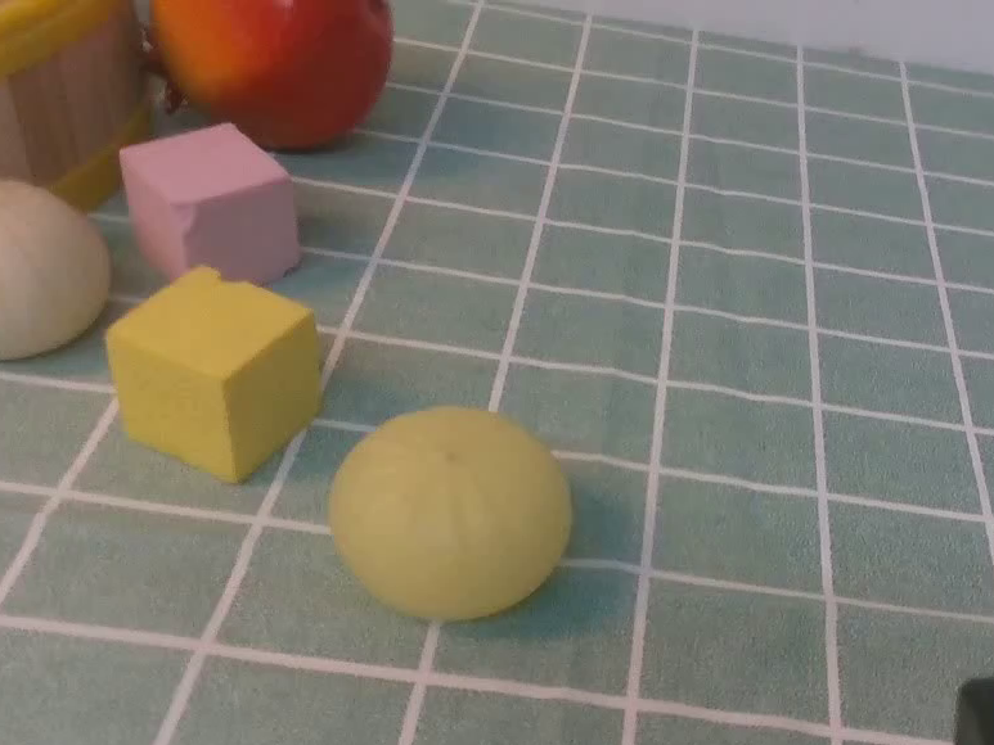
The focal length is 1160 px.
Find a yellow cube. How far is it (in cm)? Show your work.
Position in the image: (214, 366)
Edges: (113, 324), (314, 416)
Span in the image = sqrt((314 - 113)^2 + (416 - 324)^2) = 221 px
Actual span: about 5.4 cm
Depth = focal length * actual span / span in the image = 1160 * 5.4 / 221 = 28.3 cm
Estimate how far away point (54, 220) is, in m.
0.313
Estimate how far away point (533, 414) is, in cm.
33.5
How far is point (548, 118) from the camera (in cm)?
46.3
